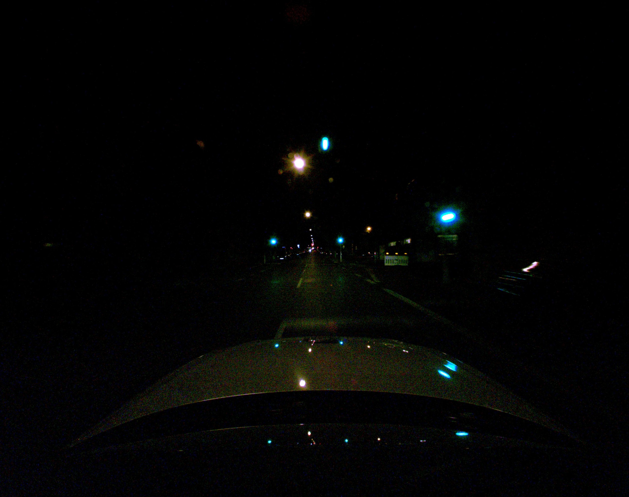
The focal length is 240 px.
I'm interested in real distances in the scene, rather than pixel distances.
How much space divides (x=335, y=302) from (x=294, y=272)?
9.85 m

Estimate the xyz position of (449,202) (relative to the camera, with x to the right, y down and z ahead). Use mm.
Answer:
(5123, -1734, 9251)

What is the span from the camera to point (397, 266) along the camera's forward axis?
20.9 m

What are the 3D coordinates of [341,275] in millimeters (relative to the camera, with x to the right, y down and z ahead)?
(1354, 1701, 14321)

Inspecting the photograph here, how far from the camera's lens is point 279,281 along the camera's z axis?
40.0ft

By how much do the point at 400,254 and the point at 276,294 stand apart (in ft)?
71.6

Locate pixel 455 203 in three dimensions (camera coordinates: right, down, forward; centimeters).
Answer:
(543, -170, 938)

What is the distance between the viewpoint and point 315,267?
21779 mm

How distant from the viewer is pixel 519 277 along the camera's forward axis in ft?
10.3

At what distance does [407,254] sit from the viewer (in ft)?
82.4

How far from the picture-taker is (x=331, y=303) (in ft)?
22.2

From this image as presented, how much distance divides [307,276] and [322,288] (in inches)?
186

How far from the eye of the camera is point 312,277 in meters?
13.6

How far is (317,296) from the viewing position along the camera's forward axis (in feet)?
25.6

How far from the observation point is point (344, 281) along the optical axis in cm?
1168
